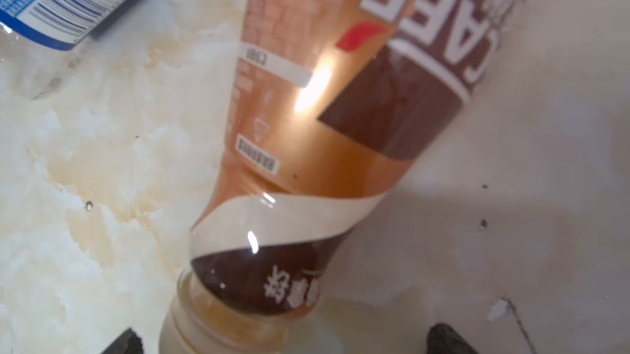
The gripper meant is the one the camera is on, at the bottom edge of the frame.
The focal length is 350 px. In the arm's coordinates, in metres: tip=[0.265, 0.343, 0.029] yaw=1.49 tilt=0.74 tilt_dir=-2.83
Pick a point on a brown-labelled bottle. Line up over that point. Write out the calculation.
Brown-labelled bottle: at (340, 67)
Spot straight below the gripper: (279, 346)
Error right in the image ≈ 0.025 m
Error up in the image ≈ 0.056 m
Image right, in the arm's axes = (cos(yaw), sin(yaw)) = (cos(1.49), sin(1.49)) = (0.081, 0.997)
Image up, in the arm's axes = (-sin(yaw), cos(yaw)) = (-0.997, 0.081)
Move = error right × image right + error up × image up = 0.025 × (0.081, 0.997) + 0.056 × (-0.997, 0.081) = (-0.054, 0.029) m
Goal = tip + move = (0.265, 0.343) + (-0.054, 0.029) = (0.211, 0.372) m
Distance to move = √((-0.054)² + 0.029²) = 0.061 m
Already lined up (within 0.02 m)? 0.061 ≥ 0.02, so no
